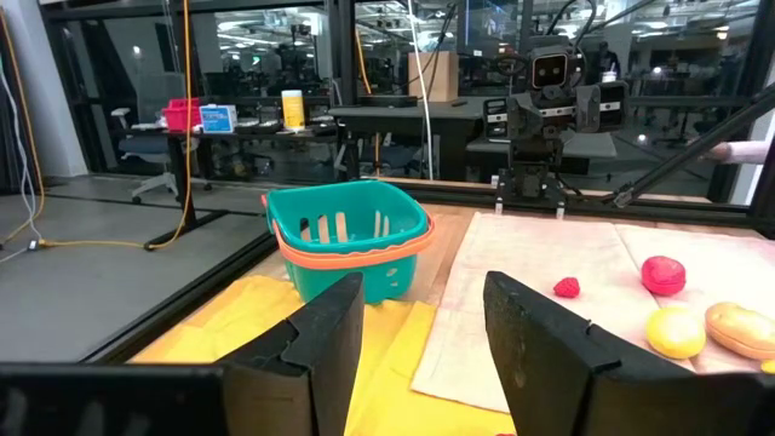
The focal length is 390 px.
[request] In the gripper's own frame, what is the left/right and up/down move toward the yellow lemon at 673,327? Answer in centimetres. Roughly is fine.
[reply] Right: 23 centimetres, then down: 14 centimetres
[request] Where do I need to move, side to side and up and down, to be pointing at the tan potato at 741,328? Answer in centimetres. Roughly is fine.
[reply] Right: 30 centimetres, then down: 15 centimetres
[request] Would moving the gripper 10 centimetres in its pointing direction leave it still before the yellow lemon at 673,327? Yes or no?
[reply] Yes
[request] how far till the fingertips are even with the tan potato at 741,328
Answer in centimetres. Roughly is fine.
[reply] 19 centimetres
